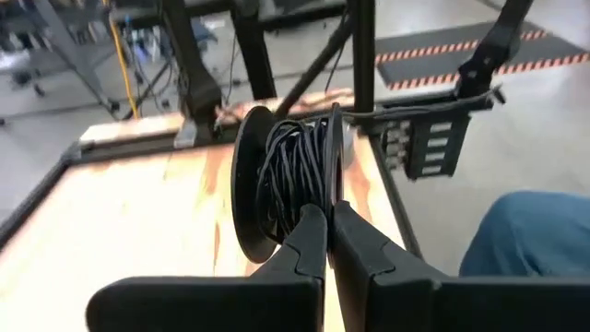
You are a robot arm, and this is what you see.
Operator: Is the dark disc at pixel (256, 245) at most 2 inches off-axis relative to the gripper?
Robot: yes
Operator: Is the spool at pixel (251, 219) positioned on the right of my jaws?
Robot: no
